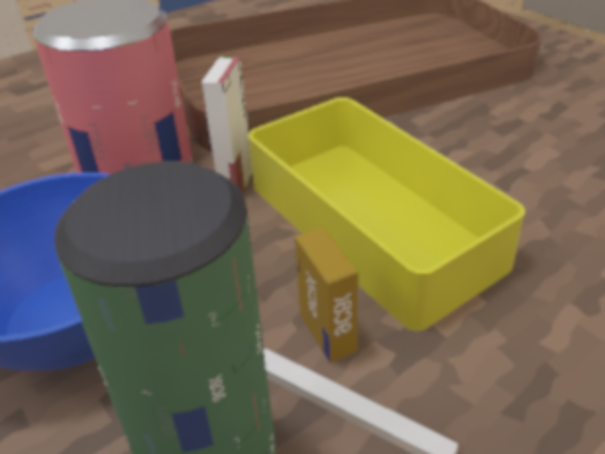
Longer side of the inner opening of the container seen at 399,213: 0.156 m
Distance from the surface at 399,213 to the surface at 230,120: 0.117 m
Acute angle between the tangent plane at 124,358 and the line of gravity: 0°
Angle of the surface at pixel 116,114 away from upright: 0°
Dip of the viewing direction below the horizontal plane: 41°
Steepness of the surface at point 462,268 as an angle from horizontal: 90°
